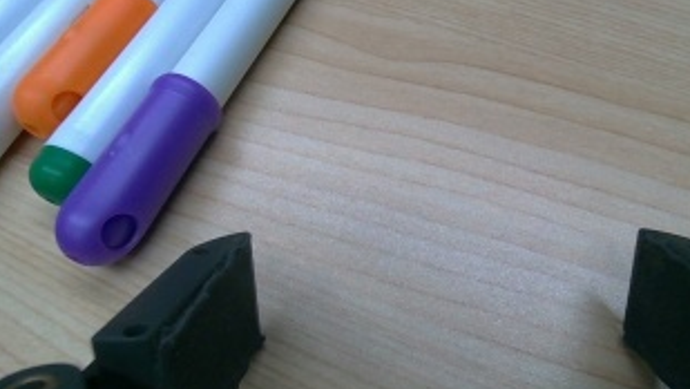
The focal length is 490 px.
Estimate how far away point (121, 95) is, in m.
0.111
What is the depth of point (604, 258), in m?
0.111
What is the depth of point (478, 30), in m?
0.148
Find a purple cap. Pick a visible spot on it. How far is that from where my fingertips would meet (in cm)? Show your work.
Where the fingertips would meet: at (437, 251), depth: about 11.2 cm
Purple cap: at (115, 202), depth: about 9.8 cm
Forward = object depth - fingertip depth = 9.8 - 11.2 = -1.4 cm
Right of the fingertips: about -6.6 cm
Down from the fingertips: about -1.1 cm
Total distance = sqrt(forward^2 + right^2 + down^2) = sqrt((-1.4)^2 + (-6.6)^2 + (-1.1)^2) = 6.8 cm
